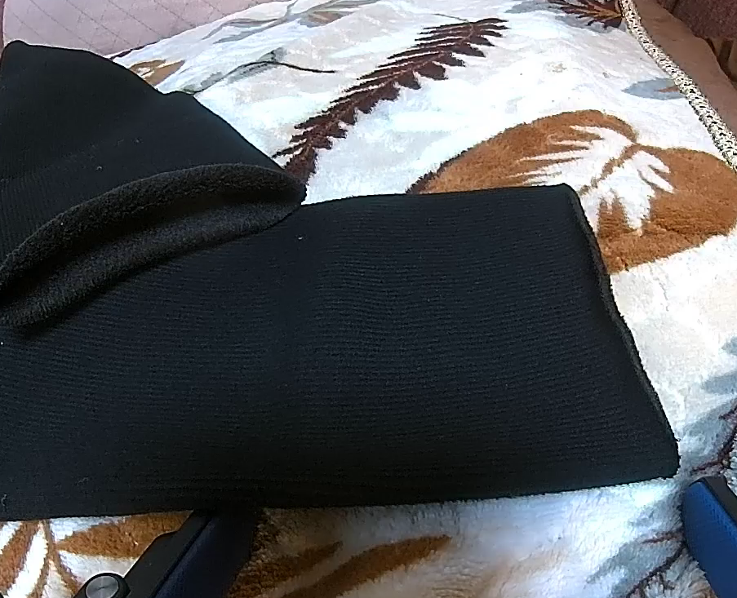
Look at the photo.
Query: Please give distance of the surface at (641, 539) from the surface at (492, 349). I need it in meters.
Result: 0.056 meters
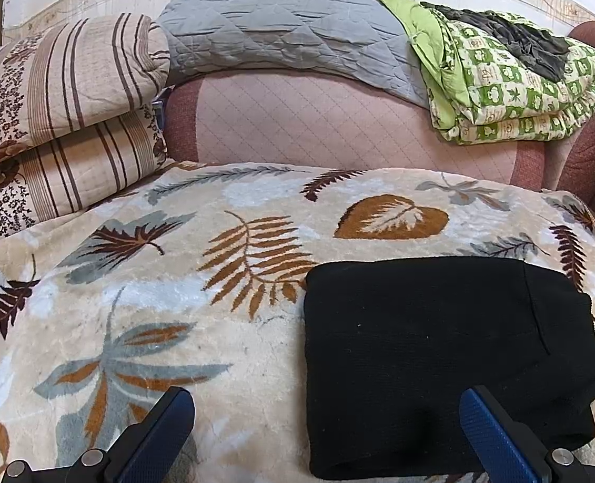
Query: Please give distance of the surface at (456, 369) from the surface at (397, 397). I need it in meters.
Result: 0.037 meters
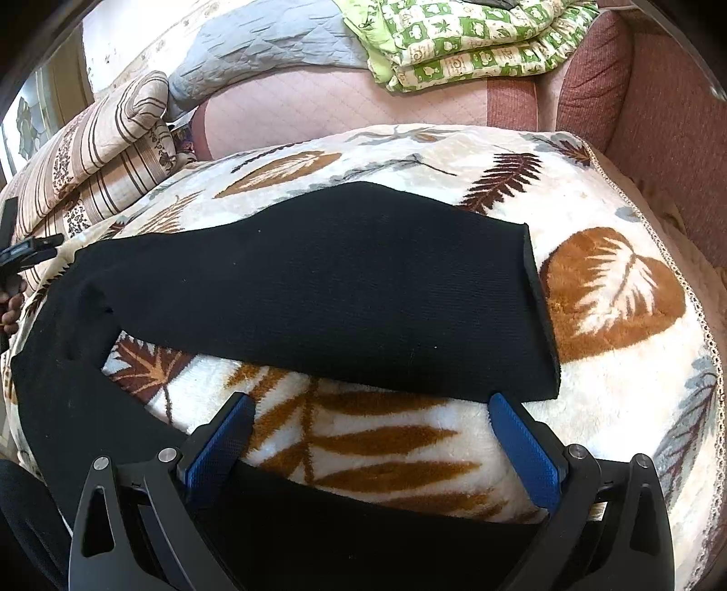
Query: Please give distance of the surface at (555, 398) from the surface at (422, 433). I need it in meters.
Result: 0.059 meters
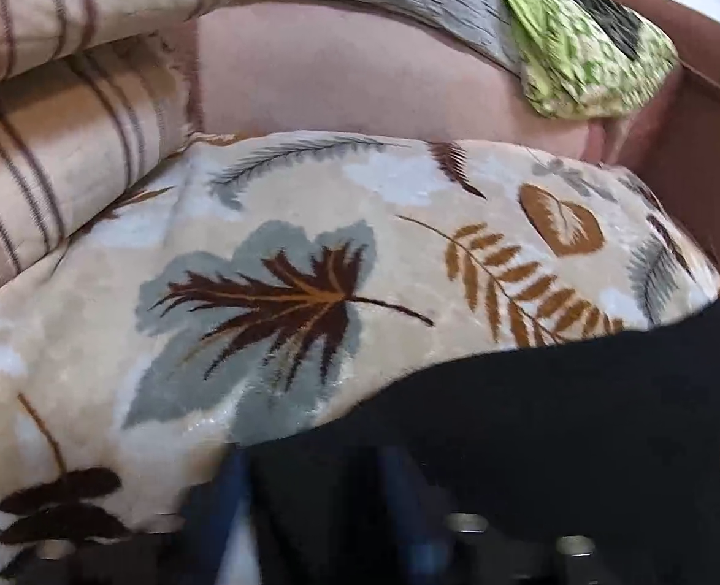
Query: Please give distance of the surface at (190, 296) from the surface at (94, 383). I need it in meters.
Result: 0.058 meters
